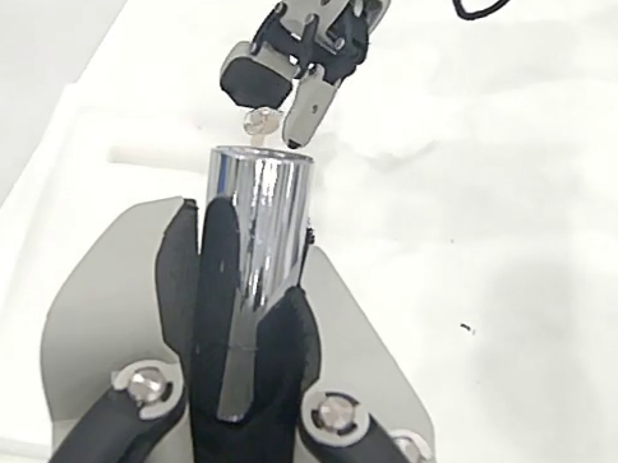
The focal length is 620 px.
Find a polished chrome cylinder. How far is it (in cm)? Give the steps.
Position in the image: (264, 185)
Edge pixels: (241, 417), (262, 148)
Apparent span = sqrt((262 - 241)^2 + (417 - 148)^2) = 270 px
True span: about 5.2 cm
Depth = focal length * true span / apparent span = 620 * 5.2 / 270 = 11.9 cm
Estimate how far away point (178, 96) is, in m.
0.577
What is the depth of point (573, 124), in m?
0.573
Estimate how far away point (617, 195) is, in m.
0.531
